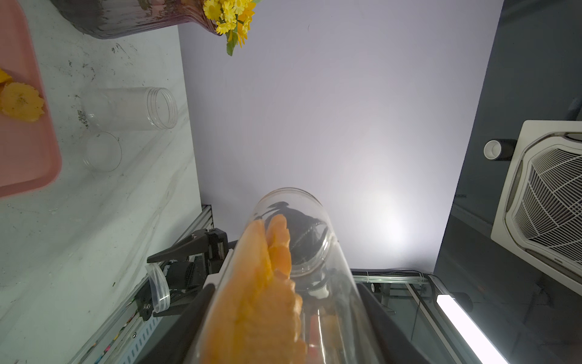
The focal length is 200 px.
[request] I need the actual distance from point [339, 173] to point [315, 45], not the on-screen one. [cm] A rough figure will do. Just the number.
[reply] 41
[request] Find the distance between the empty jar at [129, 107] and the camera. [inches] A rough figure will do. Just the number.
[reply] 13
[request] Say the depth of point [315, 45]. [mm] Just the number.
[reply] 642
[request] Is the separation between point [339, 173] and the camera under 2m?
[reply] yes
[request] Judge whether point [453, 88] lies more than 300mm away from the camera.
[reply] yes
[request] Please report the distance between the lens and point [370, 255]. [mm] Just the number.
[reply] 856
